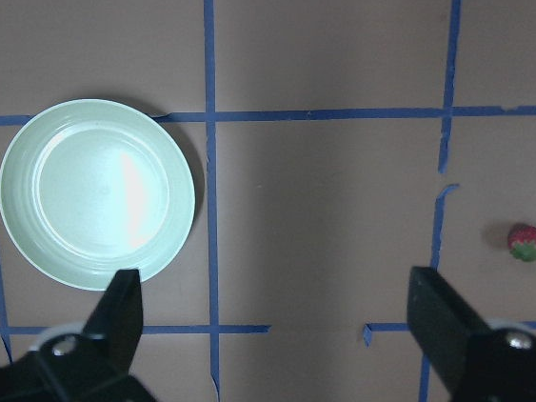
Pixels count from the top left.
What lateral offset separates the strawberry near (523, 239) from the gripper's fingertips?
Right by 0.267 m.
how far away is the strawberry near (523, 239) from the camera in this shot
0.450 m.
